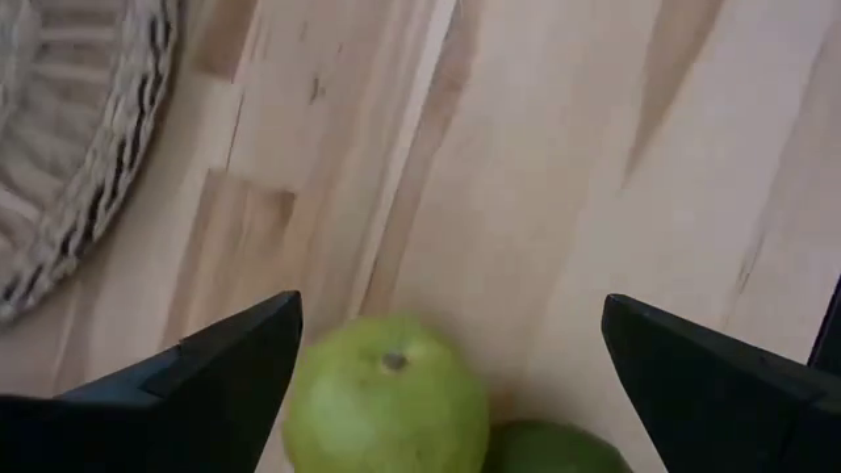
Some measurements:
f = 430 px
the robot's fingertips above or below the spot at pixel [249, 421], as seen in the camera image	above
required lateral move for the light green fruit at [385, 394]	left
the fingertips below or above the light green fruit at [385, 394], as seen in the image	above
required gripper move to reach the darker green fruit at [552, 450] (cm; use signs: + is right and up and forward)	4.4, -8.8, 4.0
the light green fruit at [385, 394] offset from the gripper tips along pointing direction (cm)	3.1
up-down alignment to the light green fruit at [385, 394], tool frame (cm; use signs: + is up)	-5.1
